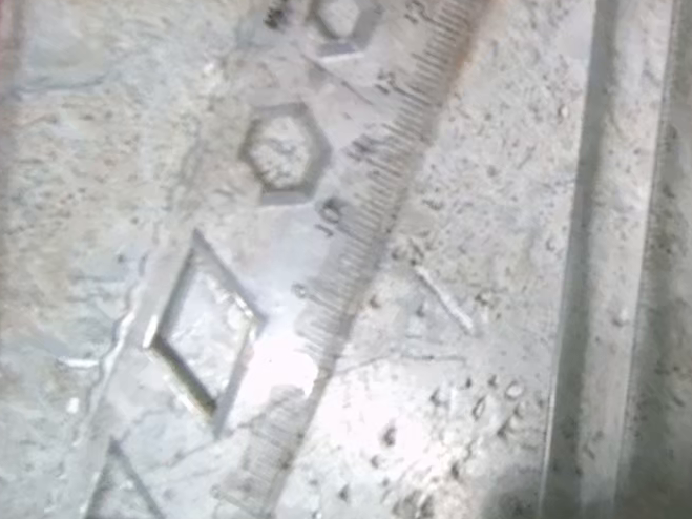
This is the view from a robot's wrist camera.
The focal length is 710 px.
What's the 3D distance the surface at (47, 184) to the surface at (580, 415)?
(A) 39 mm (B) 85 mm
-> (B)
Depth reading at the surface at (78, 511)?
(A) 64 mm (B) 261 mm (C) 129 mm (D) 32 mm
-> (C)
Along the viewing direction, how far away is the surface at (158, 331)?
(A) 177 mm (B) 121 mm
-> (B)
